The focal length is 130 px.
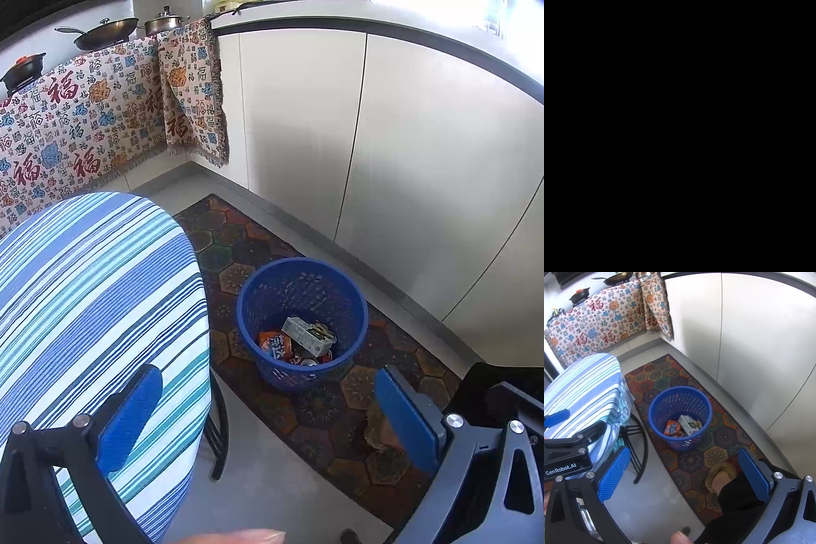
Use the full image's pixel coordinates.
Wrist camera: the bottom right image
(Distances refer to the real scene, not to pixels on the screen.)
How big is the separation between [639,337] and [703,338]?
76.6 centimetres

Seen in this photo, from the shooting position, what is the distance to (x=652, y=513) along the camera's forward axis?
1.692ft

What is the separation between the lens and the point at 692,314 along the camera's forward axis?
55.3 cm

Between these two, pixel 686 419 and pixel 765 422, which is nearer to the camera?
pixel 765 422

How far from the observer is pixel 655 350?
122.6cm

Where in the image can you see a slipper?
[726,467]

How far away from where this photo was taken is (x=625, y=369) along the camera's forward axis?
44.03 inches

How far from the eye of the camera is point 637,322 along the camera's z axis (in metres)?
0.94

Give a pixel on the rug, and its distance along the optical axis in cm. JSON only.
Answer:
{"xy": [711, 452], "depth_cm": 64.7}

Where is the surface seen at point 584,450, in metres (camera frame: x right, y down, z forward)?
(-0.110, 0.048, 0.112)

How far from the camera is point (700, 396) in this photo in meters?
0.52

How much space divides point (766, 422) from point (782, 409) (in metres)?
0.13

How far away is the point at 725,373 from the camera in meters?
0.60

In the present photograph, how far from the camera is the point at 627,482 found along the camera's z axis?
625 mm

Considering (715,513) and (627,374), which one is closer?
(715,513)

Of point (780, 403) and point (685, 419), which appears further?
point (685, 419)

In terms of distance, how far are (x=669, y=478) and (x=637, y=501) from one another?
0.24 meters

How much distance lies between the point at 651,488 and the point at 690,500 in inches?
8.82

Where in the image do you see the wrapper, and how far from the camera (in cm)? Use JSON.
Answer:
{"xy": [672, 428], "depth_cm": 67.4}

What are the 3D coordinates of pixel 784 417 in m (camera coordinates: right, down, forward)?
(0.396, 0.033, 0.371)
